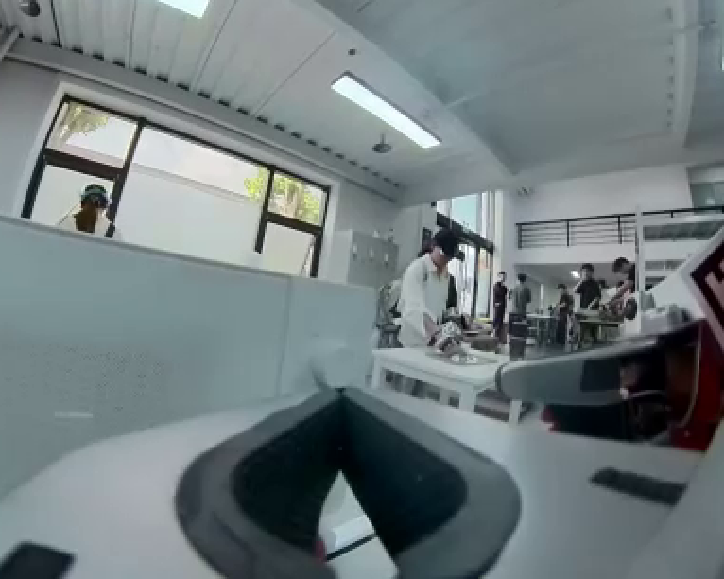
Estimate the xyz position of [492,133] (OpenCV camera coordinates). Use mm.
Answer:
(1370, -1557, 2550)

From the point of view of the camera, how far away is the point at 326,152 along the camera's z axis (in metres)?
3.30

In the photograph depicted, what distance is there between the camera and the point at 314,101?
2.34 m

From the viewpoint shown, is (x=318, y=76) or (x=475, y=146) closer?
(x=318, y=76)

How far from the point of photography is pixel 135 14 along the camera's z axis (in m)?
1.12

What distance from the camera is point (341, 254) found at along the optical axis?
3278 mm

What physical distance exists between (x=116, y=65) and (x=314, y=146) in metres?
2.34

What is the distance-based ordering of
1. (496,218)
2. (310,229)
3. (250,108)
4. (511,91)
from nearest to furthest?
(511,91)
(250,108)
(310,229)
(496,218)

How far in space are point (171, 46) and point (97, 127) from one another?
115.6 centimetres

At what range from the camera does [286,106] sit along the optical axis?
8.011 feet

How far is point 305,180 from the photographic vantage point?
3503 mm

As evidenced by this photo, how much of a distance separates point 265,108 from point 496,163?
8.331ft

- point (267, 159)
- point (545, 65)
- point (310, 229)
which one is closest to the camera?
point (545, 65)

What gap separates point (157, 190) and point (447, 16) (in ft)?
9.58

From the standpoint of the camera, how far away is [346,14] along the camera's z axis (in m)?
1.25

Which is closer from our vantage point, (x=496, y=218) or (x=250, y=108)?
(x=250, y=108)

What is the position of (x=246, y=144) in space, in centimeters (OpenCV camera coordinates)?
(-125.0, -156.8, 270.4)

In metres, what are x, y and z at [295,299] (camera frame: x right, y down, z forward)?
(-0.050, 0.008, 0.214)

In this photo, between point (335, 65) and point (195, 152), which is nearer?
point (335, 65)

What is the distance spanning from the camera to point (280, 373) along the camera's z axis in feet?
0.69

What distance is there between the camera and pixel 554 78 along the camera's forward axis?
5.448ft

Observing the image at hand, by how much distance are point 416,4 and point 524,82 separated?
110.3 centimetres

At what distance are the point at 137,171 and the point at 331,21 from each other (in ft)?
7.55
